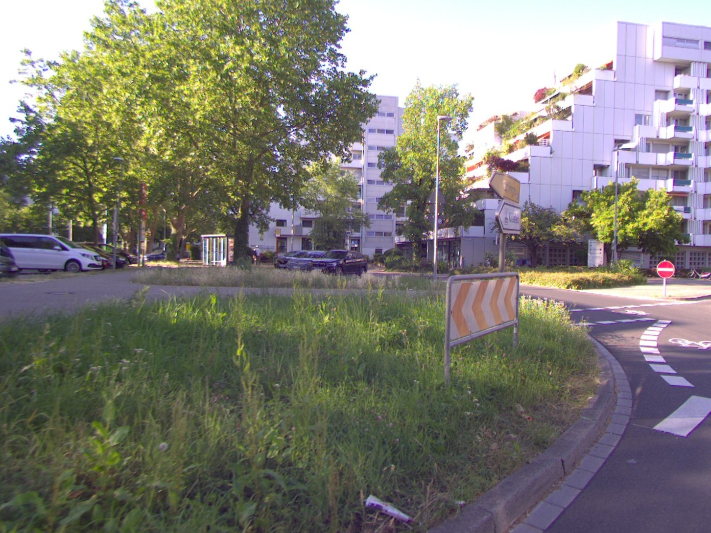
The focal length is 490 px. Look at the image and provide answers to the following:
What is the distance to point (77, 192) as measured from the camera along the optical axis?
3018 cm

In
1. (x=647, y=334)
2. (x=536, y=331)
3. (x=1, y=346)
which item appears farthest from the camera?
(x=647, y=334)

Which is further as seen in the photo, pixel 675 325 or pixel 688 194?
pixel 688 194

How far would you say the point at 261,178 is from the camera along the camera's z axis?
33.4 meters

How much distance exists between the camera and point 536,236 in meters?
41.5

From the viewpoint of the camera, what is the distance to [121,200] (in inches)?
1227

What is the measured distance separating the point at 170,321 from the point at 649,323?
9502 millimetres

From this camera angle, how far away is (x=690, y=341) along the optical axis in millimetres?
8169

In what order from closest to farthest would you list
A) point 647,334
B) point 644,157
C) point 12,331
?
point 12,331 < point 647,334 < point 644,157

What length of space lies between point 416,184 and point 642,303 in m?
33.1

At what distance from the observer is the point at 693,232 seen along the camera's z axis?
4982 cm

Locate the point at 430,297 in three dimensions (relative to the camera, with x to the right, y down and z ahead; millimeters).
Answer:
(2024, 805, 12986)

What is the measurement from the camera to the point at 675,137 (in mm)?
51096

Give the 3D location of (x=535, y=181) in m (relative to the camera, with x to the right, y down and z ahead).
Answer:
(18.57, -8.43, 49.04)

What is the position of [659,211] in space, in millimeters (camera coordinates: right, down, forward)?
(25581, -4472, 39718)

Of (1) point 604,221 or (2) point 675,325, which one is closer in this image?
(2) point 675,325

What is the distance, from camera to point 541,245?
163 ft

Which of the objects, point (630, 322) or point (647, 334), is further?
point (630, 322)

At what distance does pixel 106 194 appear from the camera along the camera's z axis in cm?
2972

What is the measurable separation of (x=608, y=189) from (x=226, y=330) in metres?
48.4

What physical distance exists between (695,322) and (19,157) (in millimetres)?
35611

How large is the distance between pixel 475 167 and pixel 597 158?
16.9 meters

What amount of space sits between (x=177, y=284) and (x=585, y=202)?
145 ft
